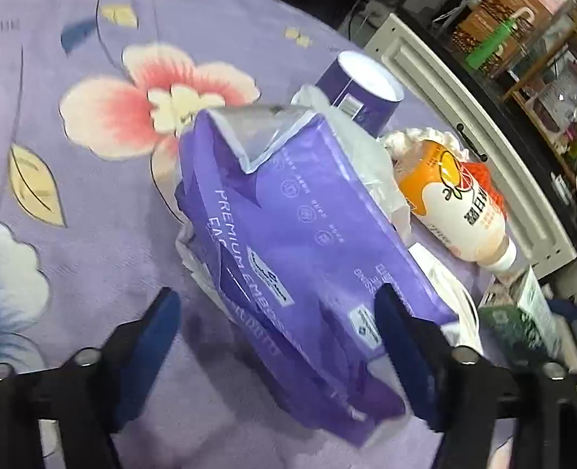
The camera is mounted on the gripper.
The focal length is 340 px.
[request] Give the depth of the purple tissue wrapper seen at (x=293, y=230) relative to the camera.
[reply] The camera is separated from the purple tissue wrapper seen at (x=293, y=230) by 147 millimetres.
[request] What distance is the point at (x=281, y=332) from the camera at?
[reply] The point at (x=281, y=332) has a depth from the camera of 120 millimetres.
[request] What distance separates the purple tissue wrapper seen at (x=293, y=230) from the point at (x=167, y=283)?
[reply] The distance from the purple tissue wrapper seen at (x=293, y=230) to the point at (x=167, y=283) is 67 millimetres.
[request] So how far is the point at (x=185, y=239) from the point at (x=281, y=332)?
[reply] The distance from the point at (x=185, y=239) to the point at (x=281, y=332) is 79 millimetres.
[request] How far back from the lens is the point at (x=532, y=189)?
[reply] The z-distance from the camera to the point at (x=532, y=189) is 625 millimetres.
[request] What is the distance between the camera and the point at (x=314, y=334)?
[reply] Looking through the camera, the point at (x=314, y=334) is about 125 millimetres away.
[request] What's the spatial distance between the point at (x=532, y=189) and the point at (x=159, y=240)?
[reply] Between the point at (x=532, y=189) and the point at (x=159, y=240), the distance is 795 millimetres.
[request] In three-dimensional space, how far apart are the point at (x=314, y=334) and the point at (x=349, y=269)?
[reply] In the real scene, the point at (x=314, y=334) and the point at (x=349, y=269) are separated by 38 millimetres, point to point.
